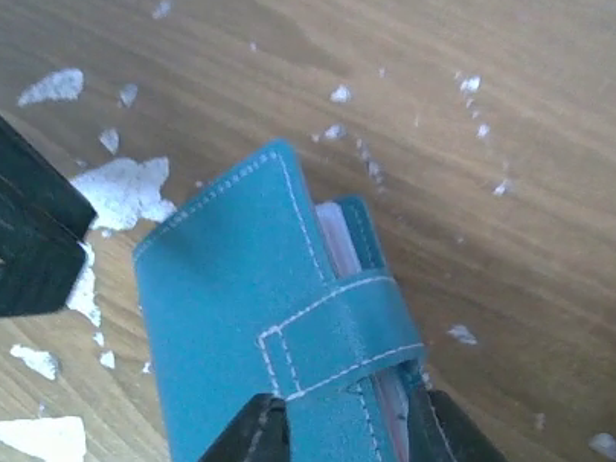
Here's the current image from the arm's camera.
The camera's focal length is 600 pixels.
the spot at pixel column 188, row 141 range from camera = 21.8cm.
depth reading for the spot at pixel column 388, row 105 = 20.6cm.
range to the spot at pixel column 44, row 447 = 19.5cm.
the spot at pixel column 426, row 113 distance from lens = 20.2cm.
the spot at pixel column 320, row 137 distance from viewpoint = 20.7cm.
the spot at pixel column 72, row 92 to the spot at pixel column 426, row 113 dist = 13.6cm.
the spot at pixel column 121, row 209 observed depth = 21.5cm.
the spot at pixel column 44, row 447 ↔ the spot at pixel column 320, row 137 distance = 13.4cm.
